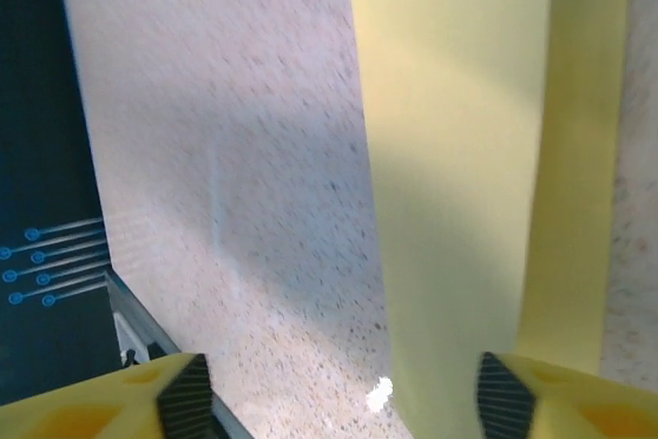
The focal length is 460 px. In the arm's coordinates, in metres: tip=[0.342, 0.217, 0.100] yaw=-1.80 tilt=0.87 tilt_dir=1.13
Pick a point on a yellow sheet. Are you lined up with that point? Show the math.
Yellow sheet: pixel (452, 25)
Going straight down, the gripper lands at: (560, 251)
Offset right in the picture ≈ -0.047 m
Offset up in the picture ≈ 0.072 m
Picture right, in the arm's axes = (cos(yaw), sin(yaw)) = (cos(-1.80), sin(-1.80)) = (-0.227, -0.974)
Picture up, in the arm's axes = (-sin(yaw), cos(yaw)) = (0.974, -0.227)
Move = offset right · picture right + offset up · picture up = -0.047 · (-0.227, -0.974) + 0.072 · (0.974, -0.227) = (0.081, 0.029) m
Target = tip + move = (0.342, 0.217) + (0.081, 0.029) = (0.423, 0.246) m
Distance to move = √(0.081² + 0.029²) = 0.086 m
Lined up (within 0.02 m)? 0.086 ≥ 0.02, so no
